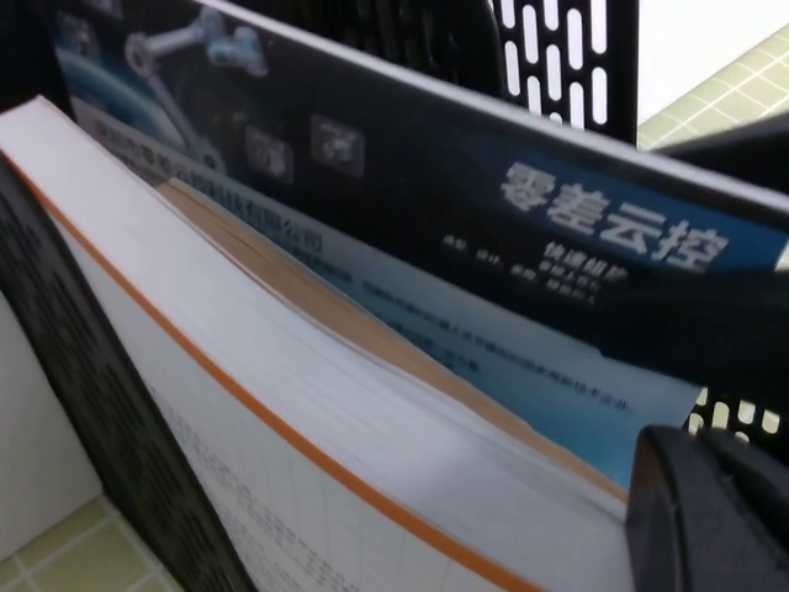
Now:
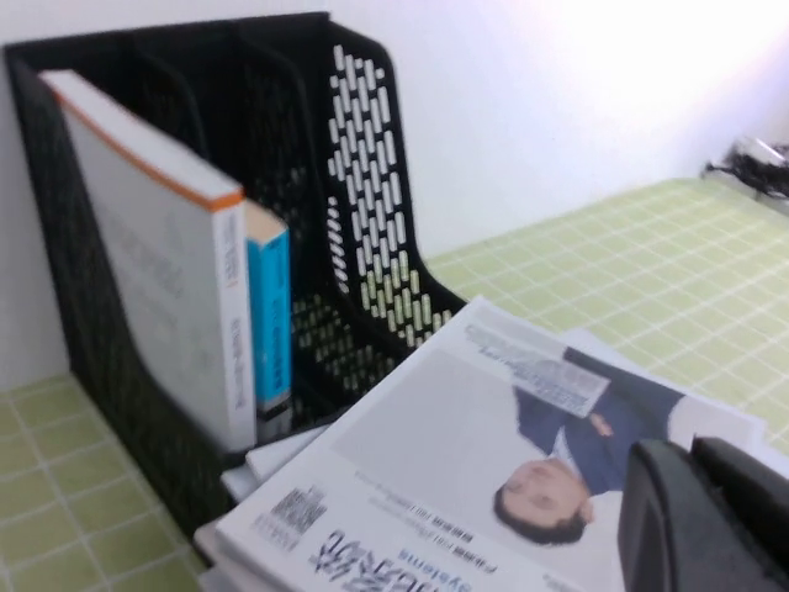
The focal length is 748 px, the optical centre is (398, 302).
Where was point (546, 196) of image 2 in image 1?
[670, 85]
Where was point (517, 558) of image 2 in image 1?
out of view
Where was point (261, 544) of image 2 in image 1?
out of view
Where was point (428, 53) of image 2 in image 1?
out of view
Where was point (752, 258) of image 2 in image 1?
out of view
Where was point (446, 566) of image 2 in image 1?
out of view
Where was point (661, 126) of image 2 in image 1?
out of view
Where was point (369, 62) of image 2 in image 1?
out of view
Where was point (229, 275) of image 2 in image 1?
out of view
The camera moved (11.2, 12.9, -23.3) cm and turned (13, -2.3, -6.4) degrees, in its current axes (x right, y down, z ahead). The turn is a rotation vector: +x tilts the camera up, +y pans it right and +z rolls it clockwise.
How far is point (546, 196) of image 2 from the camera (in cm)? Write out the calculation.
Same point in image 1: (670, 85)
Lens distortion: small
Without the rotation = (670, 85) rotated by (-13, 2.3, 6.4) degrees = (707, 290)
Parallax in x = 707 - 546 = 161 px
Pixels from centre = 707 - 398 = 309 px
Depth = (focal length * move right - pixels from centre * move ahead) / parallax = (748 * 11.2 - 309 * (-23.3)) / 161 = (8377.6 - (-7199.7)) / 161 = 15577.3 / 161 = 96.8 cm
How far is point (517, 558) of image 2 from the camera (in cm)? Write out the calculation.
Same point in image 1: out of view, so can't triangulate
Depth by eye: about 38.5 cm
